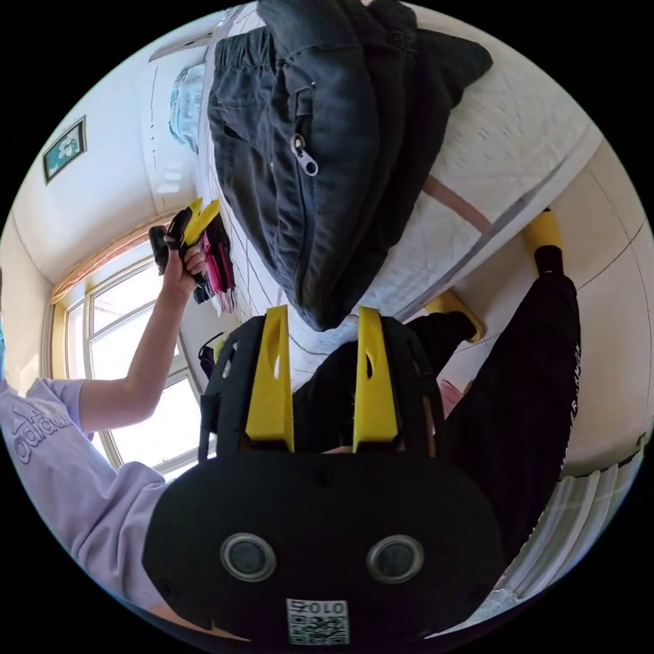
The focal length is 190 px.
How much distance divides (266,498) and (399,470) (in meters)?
0.039

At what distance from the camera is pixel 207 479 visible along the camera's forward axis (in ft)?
0.132

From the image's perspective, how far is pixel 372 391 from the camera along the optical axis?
0.073m

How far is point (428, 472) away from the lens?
0.043 meters

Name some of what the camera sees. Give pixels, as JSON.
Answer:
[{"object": "shorts", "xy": [320, 157]}, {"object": "window", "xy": [176, 417]}]

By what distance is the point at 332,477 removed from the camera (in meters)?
0.044

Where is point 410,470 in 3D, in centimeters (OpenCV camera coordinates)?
(2.5, 4.0, 4.5)

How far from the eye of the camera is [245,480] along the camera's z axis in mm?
42

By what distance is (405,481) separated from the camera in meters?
0.042

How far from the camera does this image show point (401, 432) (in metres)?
0.061

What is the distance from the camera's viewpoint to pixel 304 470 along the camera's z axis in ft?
0.150

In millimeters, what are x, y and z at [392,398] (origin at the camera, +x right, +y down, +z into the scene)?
(26, 26, 71)

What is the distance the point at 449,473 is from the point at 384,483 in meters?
0.022
